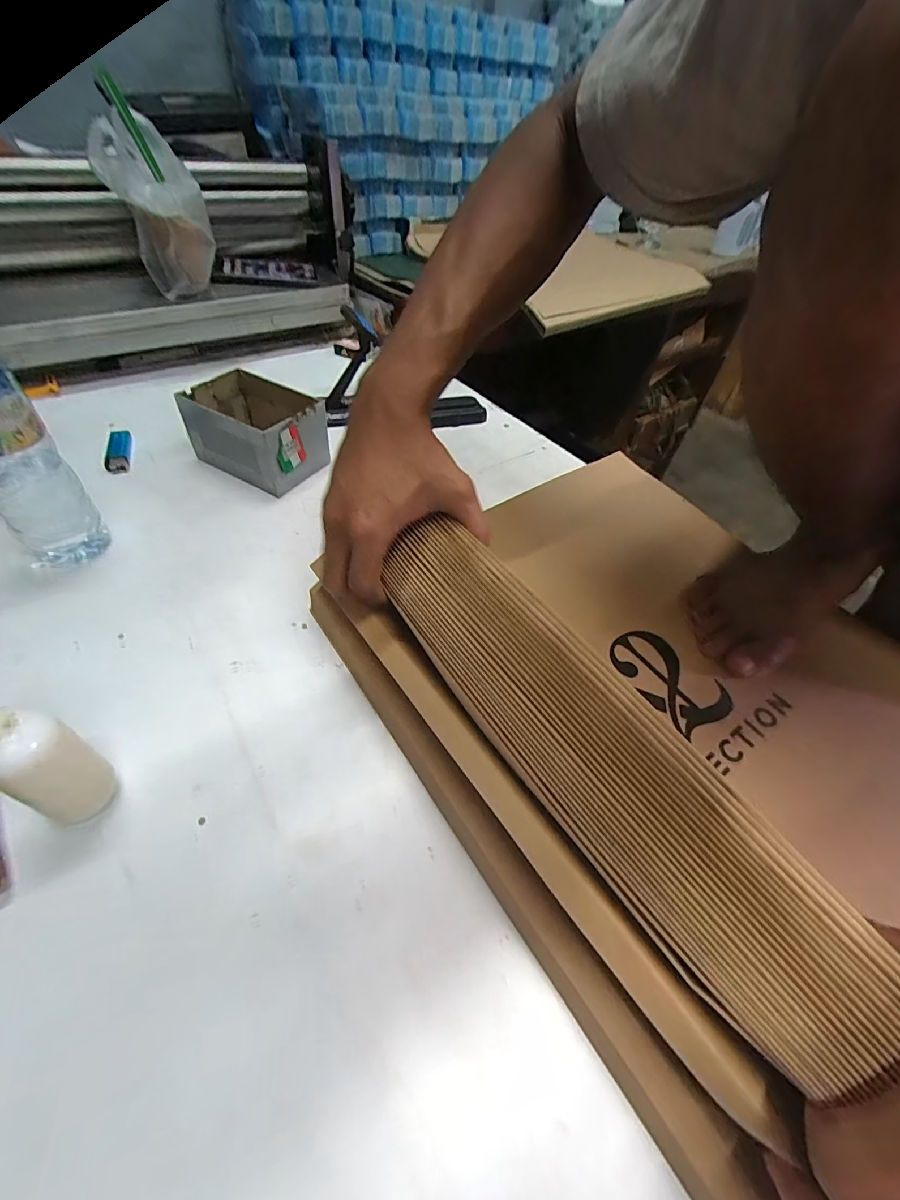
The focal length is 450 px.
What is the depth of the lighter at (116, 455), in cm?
55.8
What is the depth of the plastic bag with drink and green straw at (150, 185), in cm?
63.3
